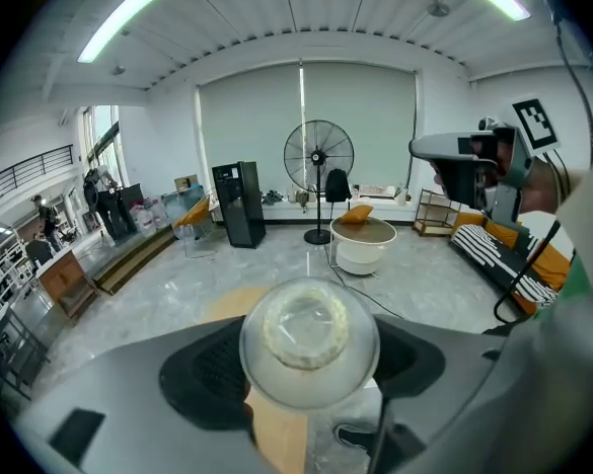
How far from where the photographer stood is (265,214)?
8.678 ft

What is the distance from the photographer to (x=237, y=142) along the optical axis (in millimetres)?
2276

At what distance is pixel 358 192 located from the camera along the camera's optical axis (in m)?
2.367

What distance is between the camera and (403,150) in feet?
6.594

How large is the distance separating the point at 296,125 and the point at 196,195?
1997mm

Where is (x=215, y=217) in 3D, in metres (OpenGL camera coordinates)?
(-1.584, 0.386, -2.820)

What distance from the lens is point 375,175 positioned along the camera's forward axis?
2309 mm

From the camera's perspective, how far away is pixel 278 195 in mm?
2529

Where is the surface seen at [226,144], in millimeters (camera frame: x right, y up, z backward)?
(-1217, 1592, -2304)

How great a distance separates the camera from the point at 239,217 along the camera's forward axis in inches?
72.44

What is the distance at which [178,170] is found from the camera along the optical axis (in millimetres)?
2407

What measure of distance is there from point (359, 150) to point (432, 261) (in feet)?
6.412

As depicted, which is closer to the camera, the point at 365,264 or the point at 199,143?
the point at 365,264

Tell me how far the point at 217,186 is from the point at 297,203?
4.053 feet

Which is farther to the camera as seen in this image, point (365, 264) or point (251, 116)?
point (251, 116)

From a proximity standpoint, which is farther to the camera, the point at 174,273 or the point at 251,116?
the point at 251,116

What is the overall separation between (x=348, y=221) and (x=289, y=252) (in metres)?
0.834

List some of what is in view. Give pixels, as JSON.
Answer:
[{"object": "container", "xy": [309, 340]}]
